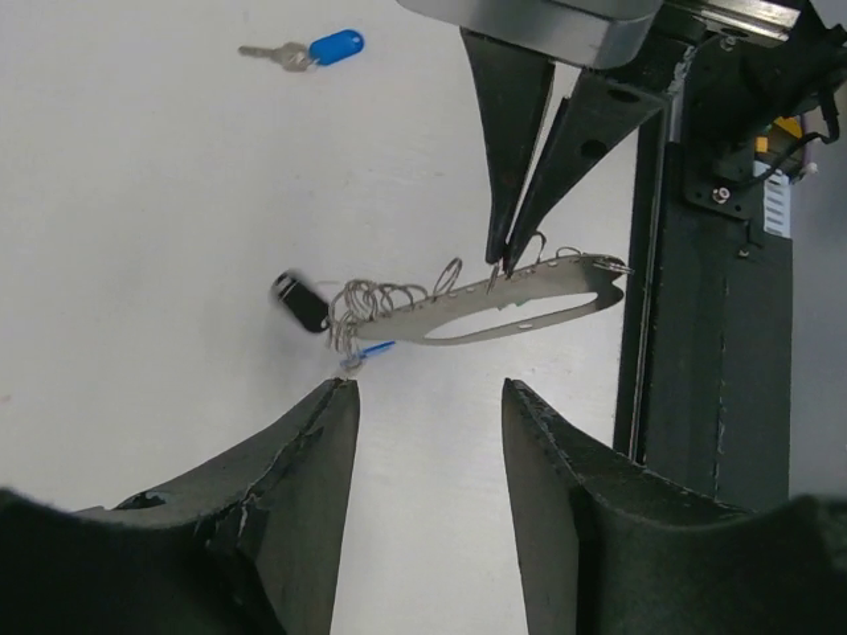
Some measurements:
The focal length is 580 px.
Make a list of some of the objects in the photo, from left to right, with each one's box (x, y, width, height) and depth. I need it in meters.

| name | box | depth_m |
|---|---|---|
| key with blue tag | [238, 29, 126, 44] | 0.455 |
| black key fob | [271, 270, 59, 63] | 0.405 |
| blue key | [308, 29, 56, 37] | 0.458 |

